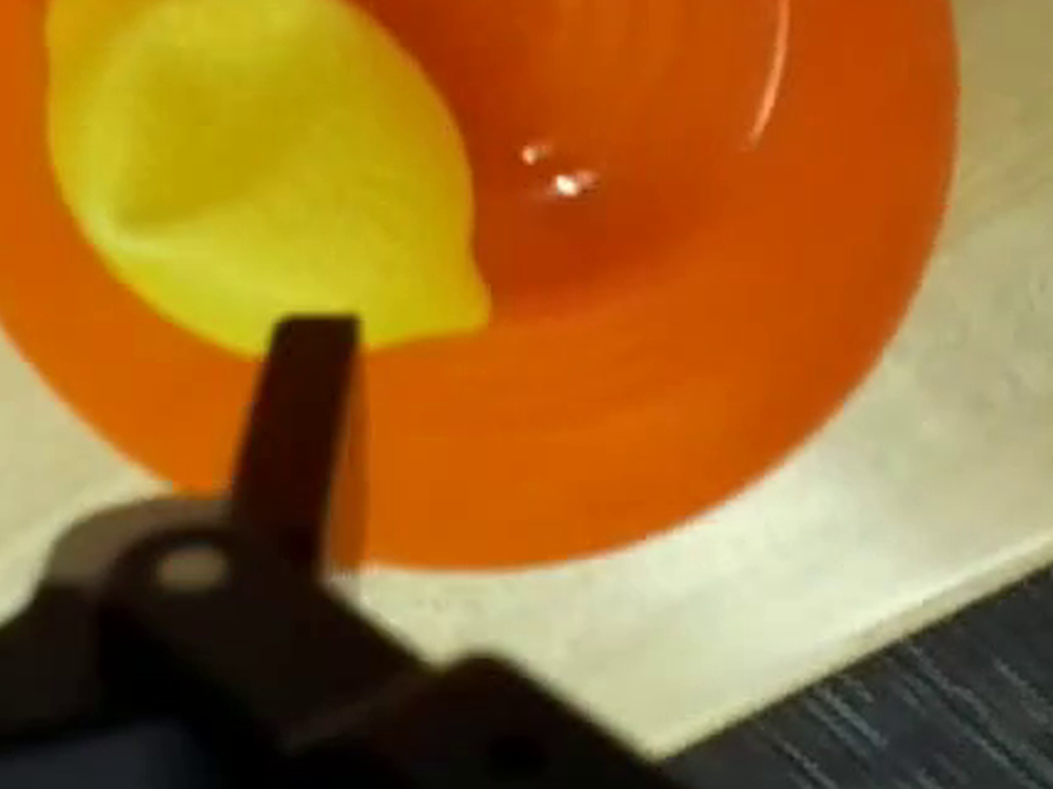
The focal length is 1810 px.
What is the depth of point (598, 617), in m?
0.280
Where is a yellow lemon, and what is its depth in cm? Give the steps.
Position in the image: (242, 151)
Opposite edges: (53, 169), (460, 132)
Size in pixels = sqrt((460 - 53)^2 + (169 - 132)^2) = 409 px
Real size ≈ 4.8 cm
Distance from the camera = focal length * real size / size in pixels = 1810 * 4.8 / 409 = 21.2 cm
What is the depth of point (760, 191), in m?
0.232
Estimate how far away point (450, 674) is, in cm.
9.6
